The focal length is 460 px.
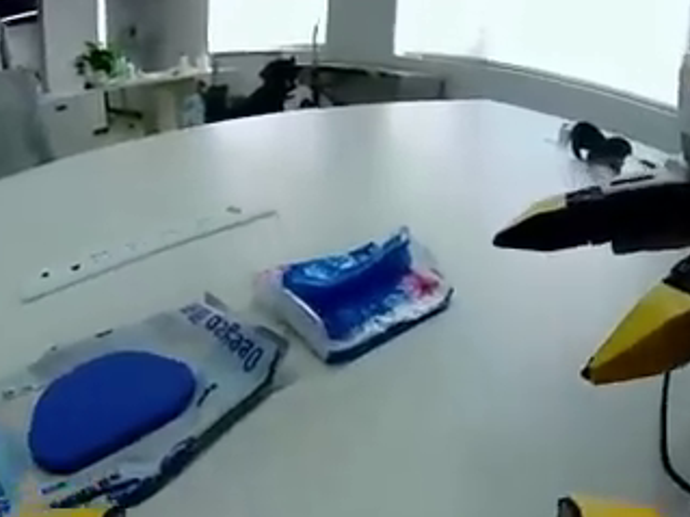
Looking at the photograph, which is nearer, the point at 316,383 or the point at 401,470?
the point at 401,470

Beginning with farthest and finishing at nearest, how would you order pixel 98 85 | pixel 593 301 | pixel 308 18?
pixel 308 18 → pixel 98 85 → pixel 593 301

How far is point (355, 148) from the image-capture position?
82.6 centimetres

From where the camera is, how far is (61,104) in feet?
7.829

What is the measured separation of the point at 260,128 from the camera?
988 mm

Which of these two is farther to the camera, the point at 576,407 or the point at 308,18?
the point at 308,18

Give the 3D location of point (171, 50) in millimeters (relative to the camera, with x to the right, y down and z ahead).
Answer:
(-1883, -2379, 4507)

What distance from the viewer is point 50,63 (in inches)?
164.28

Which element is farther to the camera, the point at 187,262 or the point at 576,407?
the point at 187,262

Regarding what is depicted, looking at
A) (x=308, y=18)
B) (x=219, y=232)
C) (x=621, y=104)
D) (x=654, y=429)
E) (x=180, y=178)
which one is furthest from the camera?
(x=308, y=18)

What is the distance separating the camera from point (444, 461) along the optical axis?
0.223 meters

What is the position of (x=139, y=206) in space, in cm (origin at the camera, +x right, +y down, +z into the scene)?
(-26.2, -7.2, 54.7)

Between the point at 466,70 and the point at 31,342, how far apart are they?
2.555m

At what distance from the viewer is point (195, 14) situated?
4047 millimetres

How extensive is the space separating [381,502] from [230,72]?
9.721 feet

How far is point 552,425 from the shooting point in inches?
9.75

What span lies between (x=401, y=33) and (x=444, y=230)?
2557mm

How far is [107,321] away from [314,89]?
9.128ft

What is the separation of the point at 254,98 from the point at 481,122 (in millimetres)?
1648

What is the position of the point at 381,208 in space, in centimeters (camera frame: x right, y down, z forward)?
(4.4, -6.0, 54.9)

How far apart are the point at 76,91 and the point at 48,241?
2841 mm

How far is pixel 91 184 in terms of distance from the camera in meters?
0.637

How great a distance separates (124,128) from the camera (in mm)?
4703
